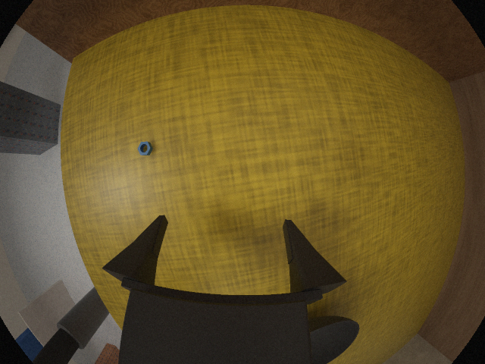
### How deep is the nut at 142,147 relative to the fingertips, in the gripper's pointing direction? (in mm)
Around 66 millimetres

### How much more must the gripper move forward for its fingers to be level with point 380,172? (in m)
Around 0.075 metres

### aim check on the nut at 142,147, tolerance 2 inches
Nope

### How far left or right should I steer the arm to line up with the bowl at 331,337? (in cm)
16.1 centimetres to the right

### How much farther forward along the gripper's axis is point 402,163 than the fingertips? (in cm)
Around 9.0 centimetres

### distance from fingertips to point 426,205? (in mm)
Around 388 millimetres

